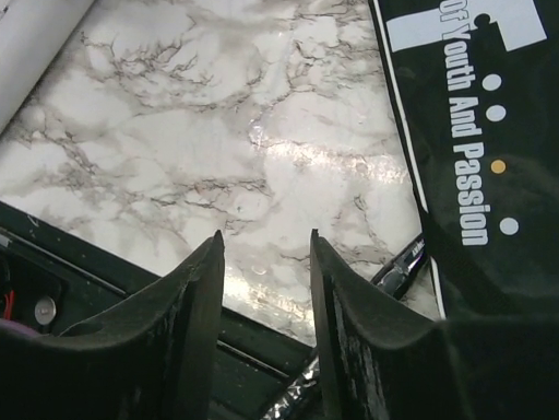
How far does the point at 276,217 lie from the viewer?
0.37 metres

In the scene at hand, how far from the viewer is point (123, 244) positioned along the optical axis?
43.6cm

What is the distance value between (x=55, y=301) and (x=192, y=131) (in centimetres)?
23.3

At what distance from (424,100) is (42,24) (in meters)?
0.42

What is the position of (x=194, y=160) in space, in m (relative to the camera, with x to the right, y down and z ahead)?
(-0.081, -0.048, 0.413)

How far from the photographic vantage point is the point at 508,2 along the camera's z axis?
0.30 m

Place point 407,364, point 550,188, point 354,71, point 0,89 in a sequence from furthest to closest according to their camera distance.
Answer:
point 0,89
point 354,71
point 550,188
point 407,364

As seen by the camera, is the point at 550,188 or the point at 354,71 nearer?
the point at 550,188

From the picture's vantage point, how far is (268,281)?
37.1 cm

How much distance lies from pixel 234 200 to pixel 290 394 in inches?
6.61

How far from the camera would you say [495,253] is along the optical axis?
270mm

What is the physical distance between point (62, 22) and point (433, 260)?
0.47m

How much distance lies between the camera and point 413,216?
13.00 inches

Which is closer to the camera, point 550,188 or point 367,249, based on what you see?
point 550,188

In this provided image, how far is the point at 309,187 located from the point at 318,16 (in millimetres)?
155

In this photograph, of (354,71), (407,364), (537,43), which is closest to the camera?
(407,364)

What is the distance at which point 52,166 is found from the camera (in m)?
0.49

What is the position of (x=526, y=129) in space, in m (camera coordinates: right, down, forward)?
(0.161, -0.052, 0.273)

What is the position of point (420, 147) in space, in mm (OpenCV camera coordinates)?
(101, -45, 302)

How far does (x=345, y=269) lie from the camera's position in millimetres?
112

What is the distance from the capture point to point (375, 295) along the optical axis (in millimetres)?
94

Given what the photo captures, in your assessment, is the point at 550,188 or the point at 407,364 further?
the point at 550,188

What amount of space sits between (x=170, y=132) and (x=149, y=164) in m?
0.04
